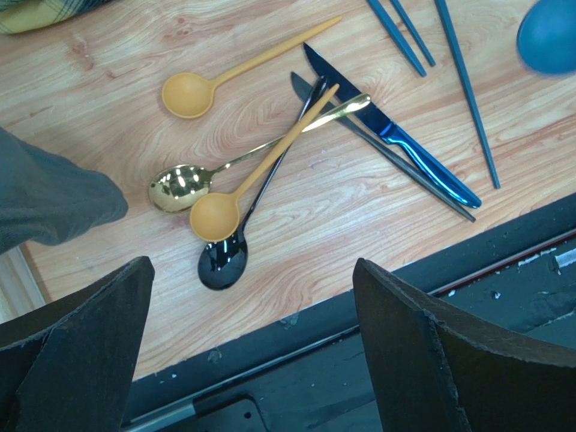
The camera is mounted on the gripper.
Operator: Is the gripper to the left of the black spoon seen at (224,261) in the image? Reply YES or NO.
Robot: NO
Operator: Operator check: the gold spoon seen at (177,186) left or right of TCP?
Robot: left
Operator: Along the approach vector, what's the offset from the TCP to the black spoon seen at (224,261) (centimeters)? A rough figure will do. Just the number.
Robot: 10
